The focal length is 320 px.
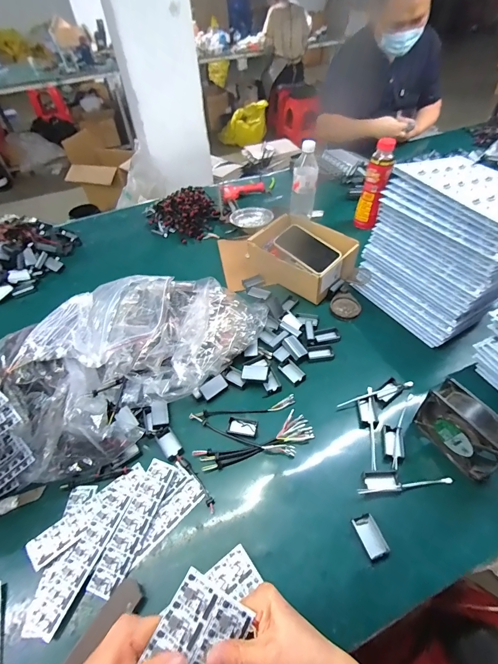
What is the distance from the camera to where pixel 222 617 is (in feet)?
0.99

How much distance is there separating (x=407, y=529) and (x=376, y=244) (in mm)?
521

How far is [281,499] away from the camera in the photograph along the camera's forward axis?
1.597 ft

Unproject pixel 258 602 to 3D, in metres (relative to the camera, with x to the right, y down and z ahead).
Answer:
(0.009, 0.268, 0.319)

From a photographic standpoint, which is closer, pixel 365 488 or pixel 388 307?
pixel 365 488

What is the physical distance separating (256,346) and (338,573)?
39.1 cm

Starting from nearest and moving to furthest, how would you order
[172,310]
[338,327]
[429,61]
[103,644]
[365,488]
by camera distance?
[103,644]
[365,488]
[172,310]
[338,327]
[429,61]

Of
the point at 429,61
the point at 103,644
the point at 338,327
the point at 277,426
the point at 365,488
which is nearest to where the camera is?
the point at 103,644

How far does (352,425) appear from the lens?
560mm

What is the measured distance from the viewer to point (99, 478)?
524mm

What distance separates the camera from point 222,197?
3.476 ft

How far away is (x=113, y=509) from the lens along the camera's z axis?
48.1 centimetres

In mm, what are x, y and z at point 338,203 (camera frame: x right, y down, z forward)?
(322, -466, 1163)

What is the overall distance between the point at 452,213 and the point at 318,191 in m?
0.75

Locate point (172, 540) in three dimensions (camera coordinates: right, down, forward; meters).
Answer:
(-0.110, 0.300, 0.463)

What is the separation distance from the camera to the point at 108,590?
1.378 ft

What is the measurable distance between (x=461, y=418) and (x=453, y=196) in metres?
0.35

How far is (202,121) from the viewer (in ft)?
6.07

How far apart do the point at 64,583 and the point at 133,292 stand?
0.51 metres

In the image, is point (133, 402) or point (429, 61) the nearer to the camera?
point (133, 402)

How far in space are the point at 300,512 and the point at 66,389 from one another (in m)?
0.44

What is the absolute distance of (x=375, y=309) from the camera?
741mm

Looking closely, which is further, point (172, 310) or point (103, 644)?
point (172, 310)
